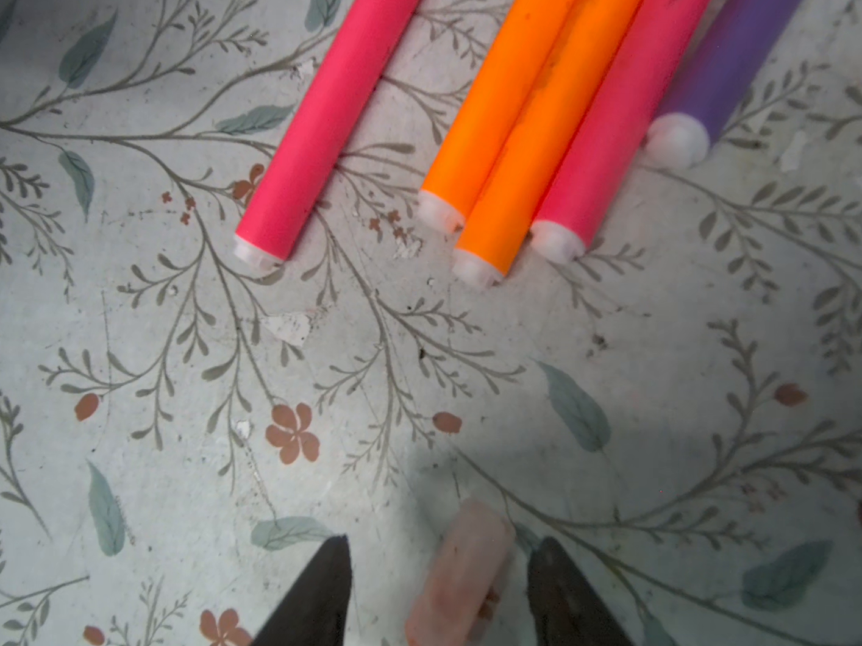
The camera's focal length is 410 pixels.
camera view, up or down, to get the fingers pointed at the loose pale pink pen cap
Down, as the camera sees it.
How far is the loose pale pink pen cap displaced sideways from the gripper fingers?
6 millimeters to the right, more or less.
